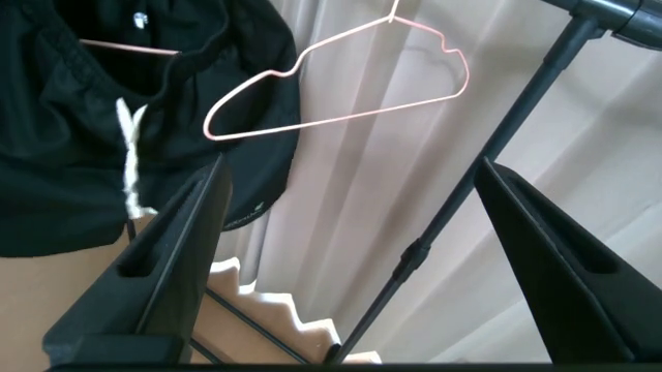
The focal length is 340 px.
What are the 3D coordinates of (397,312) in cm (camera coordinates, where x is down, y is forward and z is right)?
(36.9, 97.1, 19.9)

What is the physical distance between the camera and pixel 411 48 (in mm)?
537

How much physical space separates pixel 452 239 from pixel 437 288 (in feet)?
0.775

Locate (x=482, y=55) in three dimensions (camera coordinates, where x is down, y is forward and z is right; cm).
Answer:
(-19.7, 49.4, 22.9)

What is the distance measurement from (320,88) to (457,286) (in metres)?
0.570

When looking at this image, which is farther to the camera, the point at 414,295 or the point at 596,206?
the point at 414,295

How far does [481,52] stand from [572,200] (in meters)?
0.284

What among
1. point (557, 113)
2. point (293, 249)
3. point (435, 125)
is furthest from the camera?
point (293, 249)

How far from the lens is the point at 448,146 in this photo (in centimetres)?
60.7

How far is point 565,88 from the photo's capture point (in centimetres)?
45.0

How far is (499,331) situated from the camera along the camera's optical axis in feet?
2.540

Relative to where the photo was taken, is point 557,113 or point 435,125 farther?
point 435,125

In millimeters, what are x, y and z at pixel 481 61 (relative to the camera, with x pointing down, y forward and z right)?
(-190, 499, 229)

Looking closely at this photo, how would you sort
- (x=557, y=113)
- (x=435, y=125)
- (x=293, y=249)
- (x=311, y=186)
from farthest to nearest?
(x=293, y=249) > (x=311, y=186) > (x=435, y=125) > (x=557, y=113)

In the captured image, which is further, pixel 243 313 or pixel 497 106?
pixel 243 313

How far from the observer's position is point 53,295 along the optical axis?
107.8 centimetres

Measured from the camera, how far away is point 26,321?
3.287ft

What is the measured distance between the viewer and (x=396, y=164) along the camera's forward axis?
708mm

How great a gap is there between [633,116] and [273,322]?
45.27 inches

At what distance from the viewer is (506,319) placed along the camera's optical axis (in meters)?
0.735

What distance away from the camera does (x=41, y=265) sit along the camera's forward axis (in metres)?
1.136

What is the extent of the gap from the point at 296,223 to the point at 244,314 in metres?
0.481

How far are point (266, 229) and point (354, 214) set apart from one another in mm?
308
